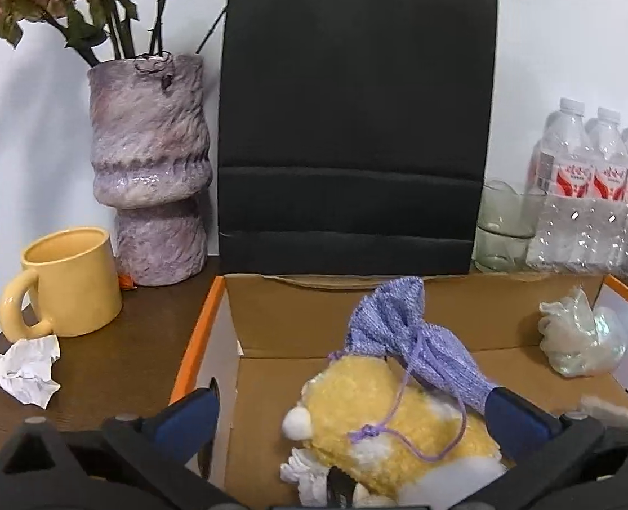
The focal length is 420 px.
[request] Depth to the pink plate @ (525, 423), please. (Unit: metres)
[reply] The camera can't see the pink plate from here.
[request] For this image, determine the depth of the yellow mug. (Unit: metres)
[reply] 0.329 m or so.
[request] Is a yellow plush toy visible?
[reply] yes
